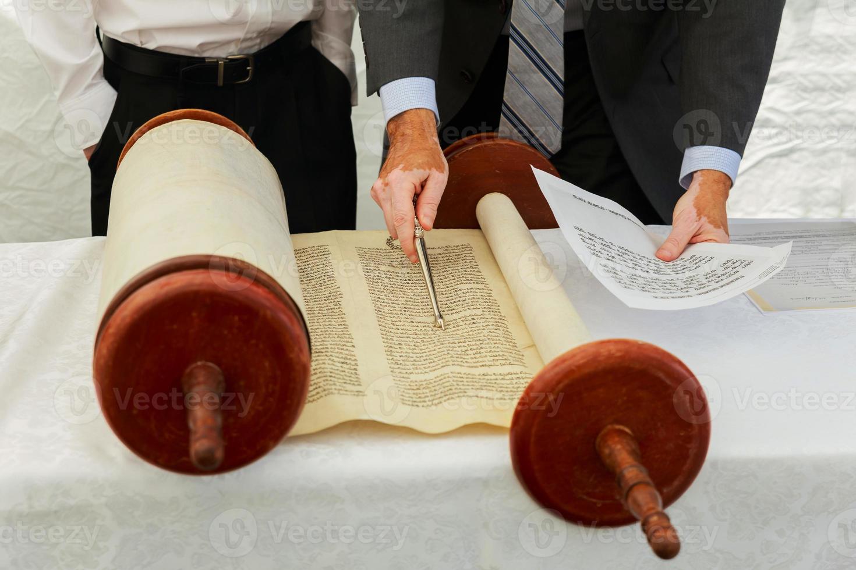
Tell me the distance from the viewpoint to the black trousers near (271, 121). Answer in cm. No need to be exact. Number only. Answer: 197
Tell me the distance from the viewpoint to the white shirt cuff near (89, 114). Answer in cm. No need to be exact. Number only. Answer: 190
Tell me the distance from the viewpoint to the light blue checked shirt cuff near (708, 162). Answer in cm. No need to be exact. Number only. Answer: 163
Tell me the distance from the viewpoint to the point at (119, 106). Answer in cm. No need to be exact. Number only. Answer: 188
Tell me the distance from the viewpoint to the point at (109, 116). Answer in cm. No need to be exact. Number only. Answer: 192
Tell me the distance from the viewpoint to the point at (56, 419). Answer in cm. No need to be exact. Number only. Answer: 118
